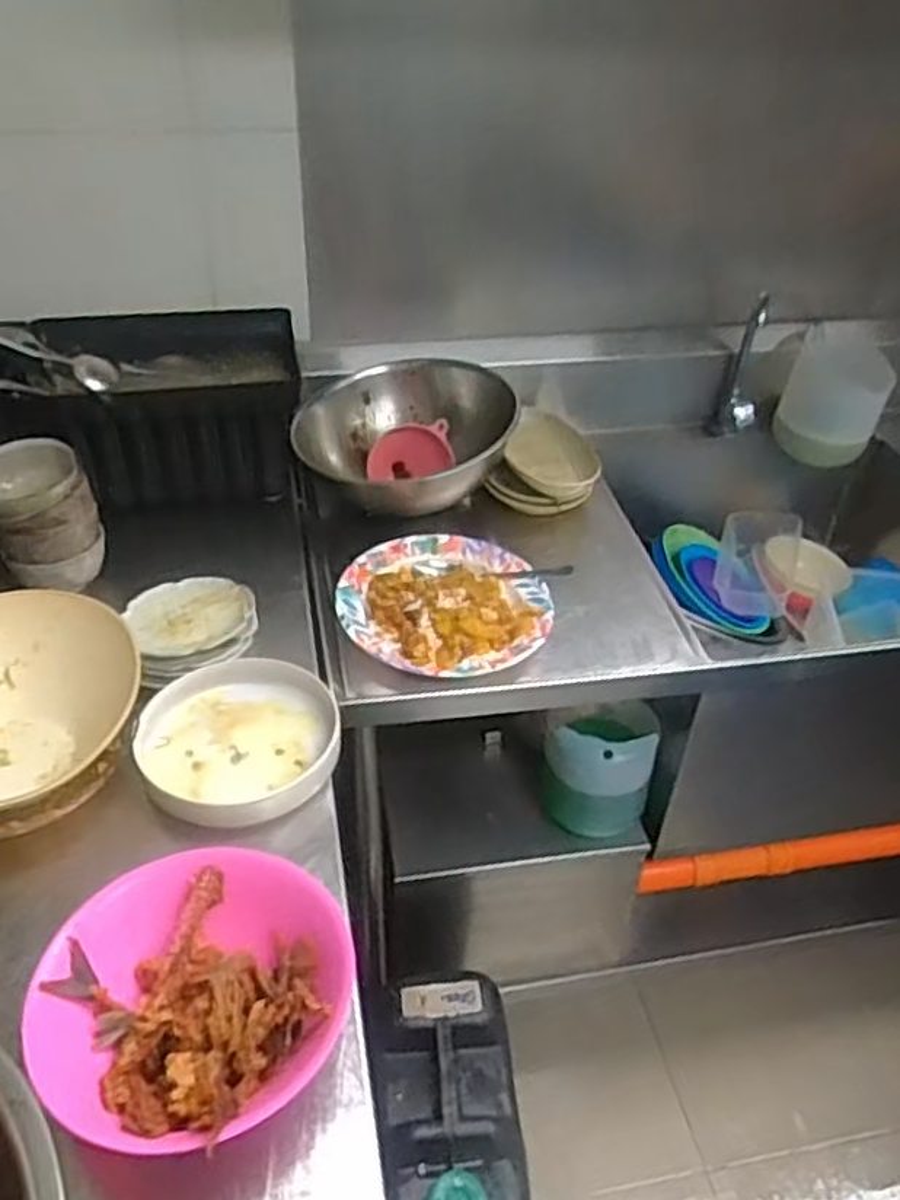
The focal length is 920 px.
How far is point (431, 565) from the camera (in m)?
1.06
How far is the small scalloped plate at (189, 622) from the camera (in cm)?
99.1
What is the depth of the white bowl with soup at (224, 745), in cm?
88.9
